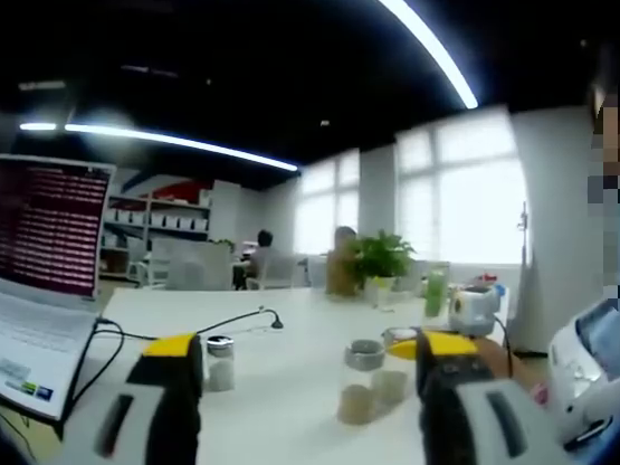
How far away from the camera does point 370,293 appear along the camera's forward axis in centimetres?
110.7

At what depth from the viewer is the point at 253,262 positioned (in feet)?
9.492

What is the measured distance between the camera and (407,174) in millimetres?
2803

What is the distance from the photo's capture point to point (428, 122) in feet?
8.371

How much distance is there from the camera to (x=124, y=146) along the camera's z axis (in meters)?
3.633

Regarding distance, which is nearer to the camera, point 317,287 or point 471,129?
point 317,287

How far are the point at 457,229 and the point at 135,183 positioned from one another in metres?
5.848

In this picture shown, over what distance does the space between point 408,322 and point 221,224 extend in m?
4.868

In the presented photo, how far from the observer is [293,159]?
4.516 m

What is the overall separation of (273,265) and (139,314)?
2161 mm

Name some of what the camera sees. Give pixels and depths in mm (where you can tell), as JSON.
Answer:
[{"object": "white table", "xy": [282, 416], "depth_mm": 261}, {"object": "laptop screen", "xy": [45, 228]}]

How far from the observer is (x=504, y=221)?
177.2 cm

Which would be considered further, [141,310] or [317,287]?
[317,287]

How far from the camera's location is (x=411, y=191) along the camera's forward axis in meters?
2.738

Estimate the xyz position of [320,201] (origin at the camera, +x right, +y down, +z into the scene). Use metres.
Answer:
(0.180, -0.551, 4.161)

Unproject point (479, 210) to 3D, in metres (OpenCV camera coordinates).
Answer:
(1.820, -0.236, 2.013)

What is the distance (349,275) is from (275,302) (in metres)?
0.407

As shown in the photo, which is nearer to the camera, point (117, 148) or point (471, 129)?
point (471, 129)
